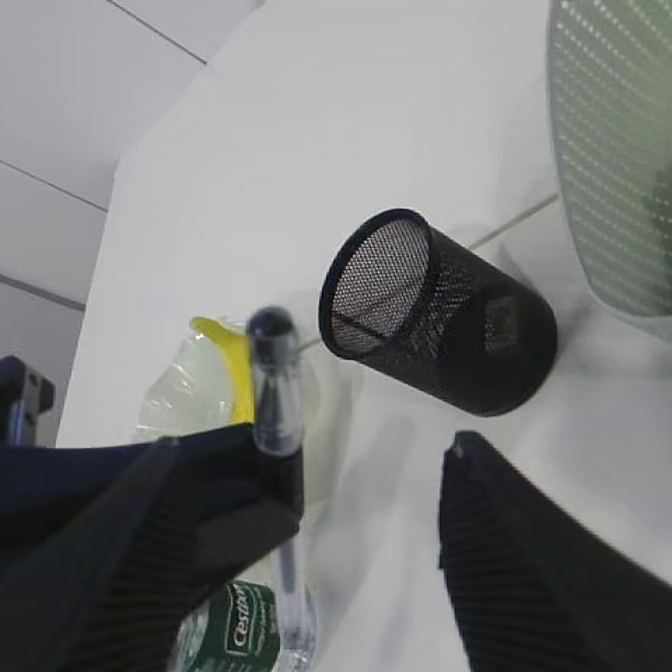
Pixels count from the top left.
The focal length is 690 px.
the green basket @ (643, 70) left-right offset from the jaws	Right: 0.18 m.
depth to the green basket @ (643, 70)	0.36 m.
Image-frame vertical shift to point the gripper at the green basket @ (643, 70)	Up.
